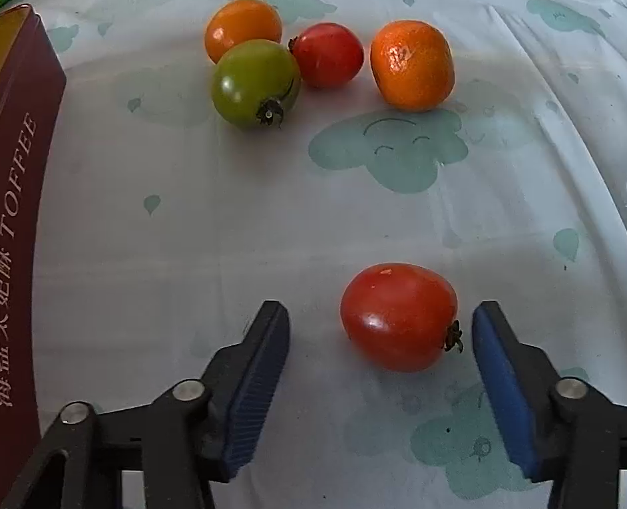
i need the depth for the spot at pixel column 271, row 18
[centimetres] 16.4 cm, roughly.
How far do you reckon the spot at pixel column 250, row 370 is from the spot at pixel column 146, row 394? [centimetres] Straight line: 5.6 cm.
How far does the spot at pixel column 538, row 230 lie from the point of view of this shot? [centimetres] It's roughly 14.6 cm from the lens.
